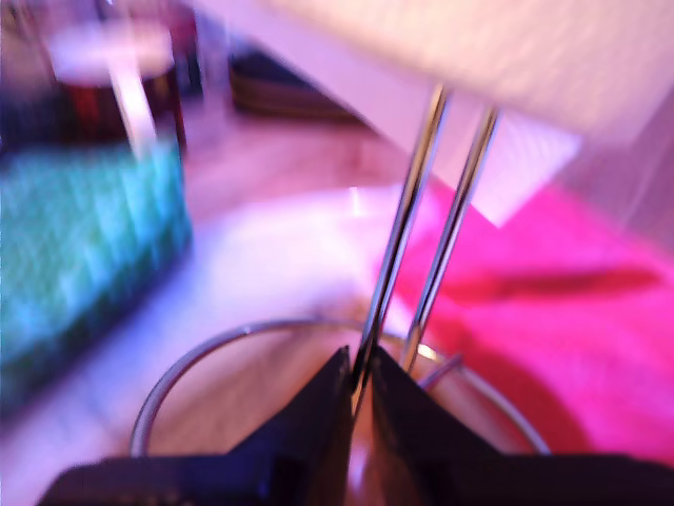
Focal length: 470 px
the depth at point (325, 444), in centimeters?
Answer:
Its depth is about 8.8 centimeters.
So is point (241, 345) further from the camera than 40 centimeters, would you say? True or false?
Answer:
false
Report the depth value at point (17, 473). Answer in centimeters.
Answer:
About 17.5 centimeters.
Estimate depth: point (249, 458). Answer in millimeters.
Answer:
Approximately 59 millimeters.
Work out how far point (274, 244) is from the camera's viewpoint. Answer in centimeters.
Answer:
Roughly 27.5 centimeters from the viewpoint.
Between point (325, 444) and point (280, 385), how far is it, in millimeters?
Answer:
~120 millimeters
